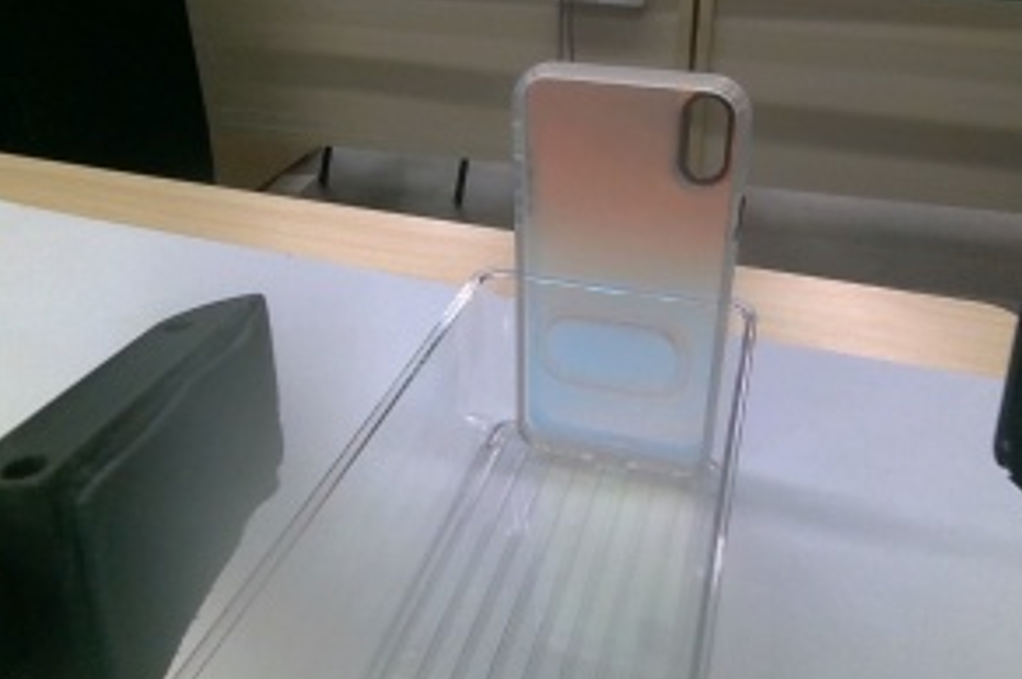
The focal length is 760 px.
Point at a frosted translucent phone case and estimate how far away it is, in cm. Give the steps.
Pixel: (628, 134)
Edges: (521, 256), (730, 272)
Span in the image = √((730 - 521)² + (272 - 256)²) = 210 px
Physical span ≈ 7.2 cm
Distance = focal length · physical span / span in the image = 760 · 7.2 / 210 = 26.1 cm
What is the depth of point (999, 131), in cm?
135.0
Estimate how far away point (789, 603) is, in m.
0.24
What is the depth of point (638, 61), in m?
1.44
